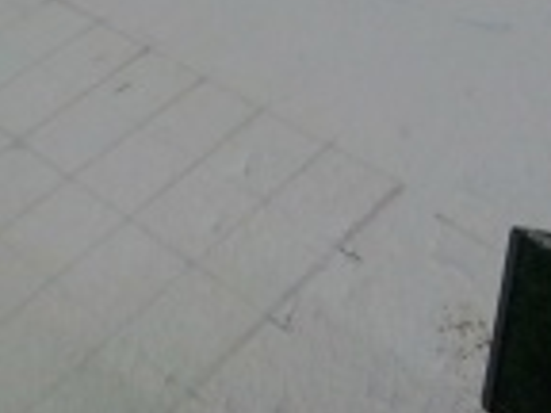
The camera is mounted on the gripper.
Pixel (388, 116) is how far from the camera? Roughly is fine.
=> 21 centimetres
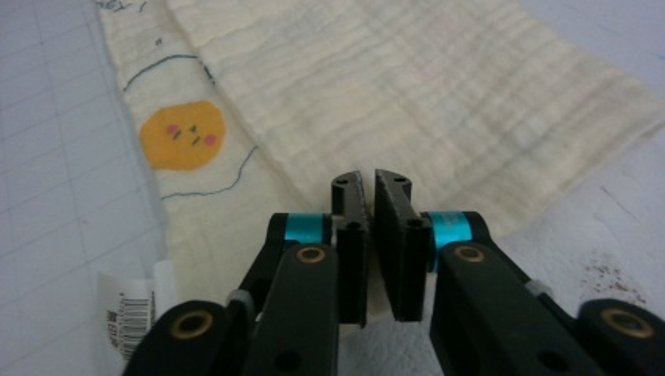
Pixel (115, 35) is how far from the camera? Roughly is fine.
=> 18 centimetres
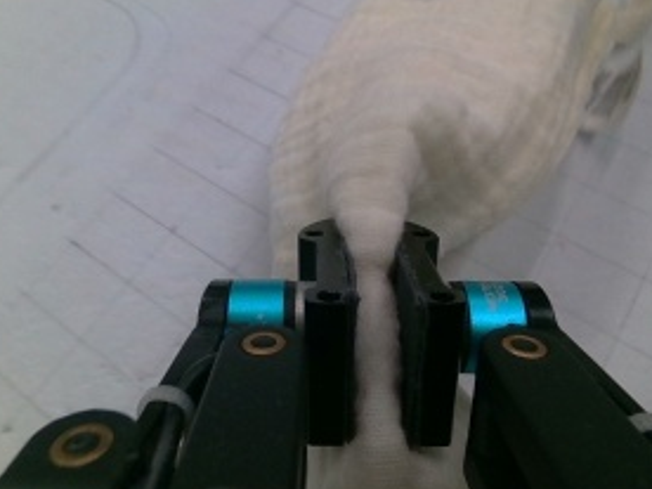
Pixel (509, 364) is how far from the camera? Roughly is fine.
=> 7 centimetres
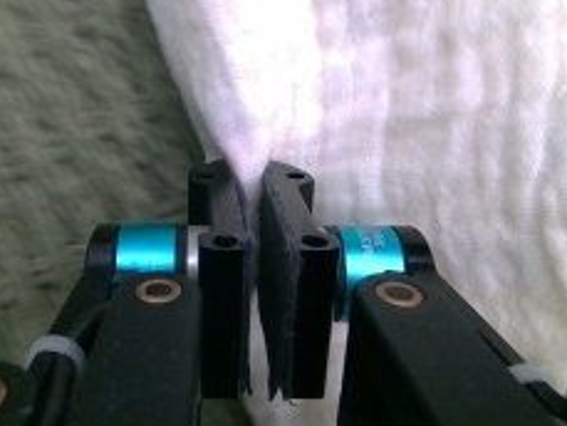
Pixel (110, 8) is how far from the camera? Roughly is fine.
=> 11 centimetres
